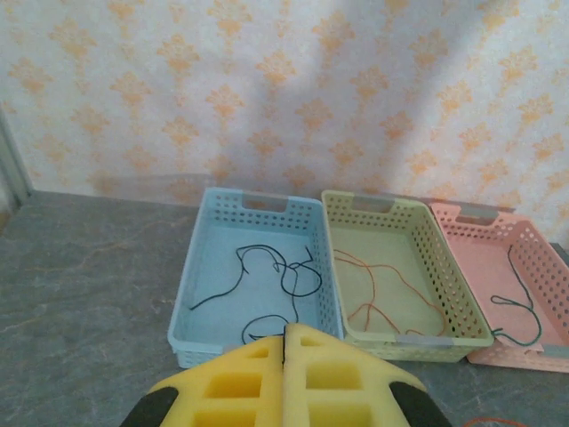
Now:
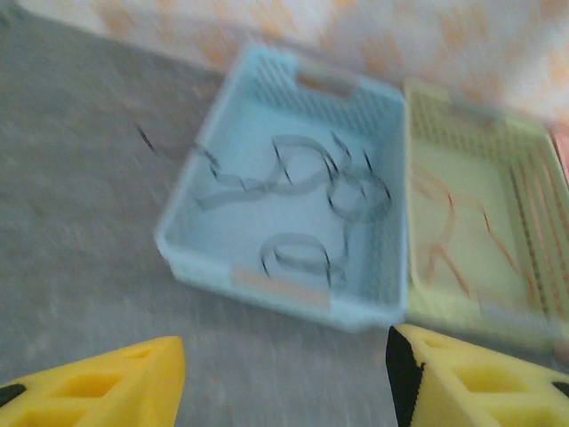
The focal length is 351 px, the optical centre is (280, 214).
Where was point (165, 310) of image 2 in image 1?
hidden
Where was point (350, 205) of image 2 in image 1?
[298, 286]
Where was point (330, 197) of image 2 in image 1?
[282, 284]
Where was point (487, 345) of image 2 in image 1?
[420, 368]
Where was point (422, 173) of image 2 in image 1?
[349, 251]
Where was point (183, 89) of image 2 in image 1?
[162, 225]
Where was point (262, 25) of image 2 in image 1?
[213, 172]
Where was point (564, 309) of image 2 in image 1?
[462, 327]
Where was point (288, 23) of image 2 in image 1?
[231, 168]
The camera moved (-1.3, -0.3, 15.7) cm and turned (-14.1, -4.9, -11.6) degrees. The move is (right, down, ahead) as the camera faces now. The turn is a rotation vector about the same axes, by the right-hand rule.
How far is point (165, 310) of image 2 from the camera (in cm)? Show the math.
Match in image 1: hidden, so can't triangulate
Depth by eye ~ 32.3 cm
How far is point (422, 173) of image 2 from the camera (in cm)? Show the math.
Match in image 1: (349, 251)
Lens distortion: small
With the camera's turn undone = (349, 251) rotated by (14.1, 4.9, 11.6) degrees = (380, 181)
Parallax in x = 380 - 422 = -42 px
Pixels from centre = 380 - 280 = 100 px
Depth = (focal length * move right - pixels from centre * move ahead) / parallax = (351 * (-1.3) - 100 * 15.7) / (-42) = (-456.3 - 1570) / (-42) = -2026.3 / (-42) = 48.2 cm
